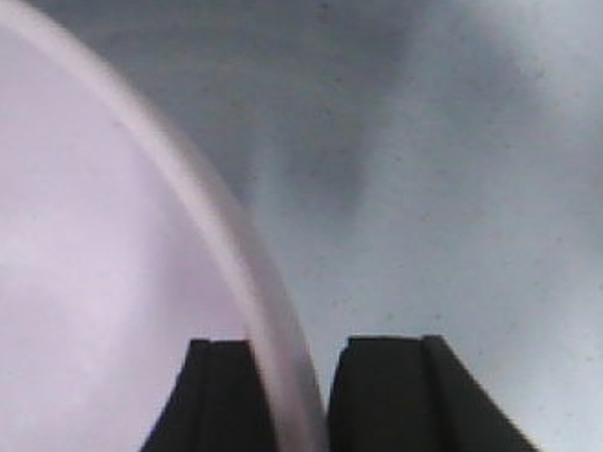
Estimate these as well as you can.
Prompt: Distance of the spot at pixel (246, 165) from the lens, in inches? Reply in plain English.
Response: Looking through the camera, the spot at pixel (246, 165) is about 6.9 inches away.

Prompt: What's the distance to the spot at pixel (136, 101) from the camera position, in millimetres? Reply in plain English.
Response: The distance between the lens and the spot at pixel (136, 101) is 100 millimetres.

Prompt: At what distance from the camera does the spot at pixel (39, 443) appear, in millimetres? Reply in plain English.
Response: In this image, the depth of the spot at pixel (39, 443) is roughly 165 millimetres.

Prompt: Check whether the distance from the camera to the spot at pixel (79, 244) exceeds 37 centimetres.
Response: Nope

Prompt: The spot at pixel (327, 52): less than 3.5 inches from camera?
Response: Nope

